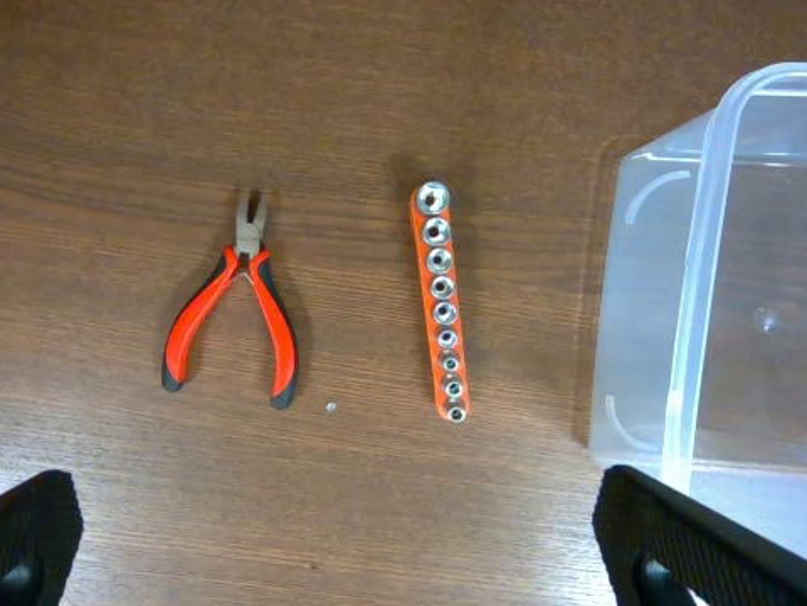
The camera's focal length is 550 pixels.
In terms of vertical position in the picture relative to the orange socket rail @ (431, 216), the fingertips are further down.
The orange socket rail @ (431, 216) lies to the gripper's right.
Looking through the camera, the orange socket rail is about 26.6 centimetres away.
